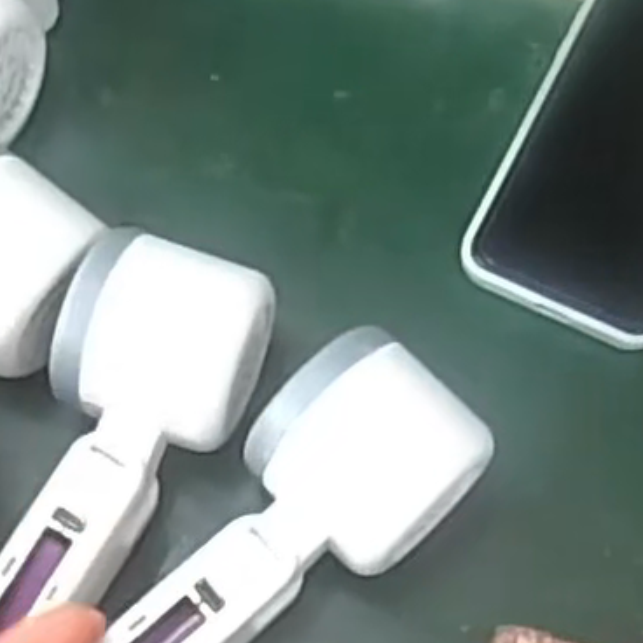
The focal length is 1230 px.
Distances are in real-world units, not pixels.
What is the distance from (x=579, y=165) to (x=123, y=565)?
20.4 centimetres

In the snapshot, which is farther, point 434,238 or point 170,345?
point 434,238

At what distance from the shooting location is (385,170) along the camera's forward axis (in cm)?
44.1

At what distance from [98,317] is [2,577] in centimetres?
7.7

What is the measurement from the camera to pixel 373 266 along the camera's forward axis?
0.422 meters

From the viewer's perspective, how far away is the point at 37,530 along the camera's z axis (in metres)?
0.343

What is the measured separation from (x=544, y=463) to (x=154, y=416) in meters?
0.129

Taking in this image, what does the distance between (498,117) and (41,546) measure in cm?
22.3

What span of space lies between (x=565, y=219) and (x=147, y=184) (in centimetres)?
14.6

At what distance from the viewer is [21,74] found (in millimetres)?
424

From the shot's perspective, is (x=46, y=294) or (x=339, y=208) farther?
(x=339, y=208)

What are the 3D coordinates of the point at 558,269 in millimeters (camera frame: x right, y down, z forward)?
(80, -17, 413)

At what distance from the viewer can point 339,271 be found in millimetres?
422

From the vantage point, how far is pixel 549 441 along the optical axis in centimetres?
40.2

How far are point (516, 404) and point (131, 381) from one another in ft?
0.422

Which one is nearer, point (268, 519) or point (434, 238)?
point (268, 519)

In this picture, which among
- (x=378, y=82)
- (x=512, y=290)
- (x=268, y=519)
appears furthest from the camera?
(x=378, y=82)

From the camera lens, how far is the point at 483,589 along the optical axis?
1.244 feet

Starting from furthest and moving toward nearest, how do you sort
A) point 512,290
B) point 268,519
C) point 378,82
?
point 378,82 → point 512,290 → point 268,519

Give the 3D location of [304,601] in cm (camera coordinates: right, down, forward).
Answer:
(-0.5, 8.7, 37.8)

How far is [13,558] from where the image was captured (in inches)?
13.37

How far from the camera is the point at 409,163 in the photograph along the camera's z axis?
1.450ft

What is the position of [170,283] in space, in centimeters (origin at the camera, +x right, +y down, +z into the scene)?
(-4.4, -1.1, 36.2)
